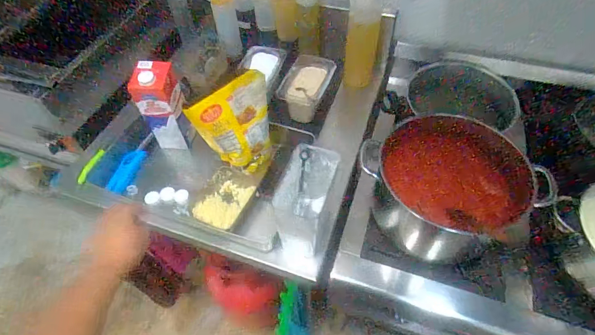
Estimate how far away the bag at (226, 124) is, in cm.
70.6
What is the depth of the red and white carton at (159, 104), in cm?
77.7
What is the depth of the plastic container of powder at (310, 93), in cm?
87.4
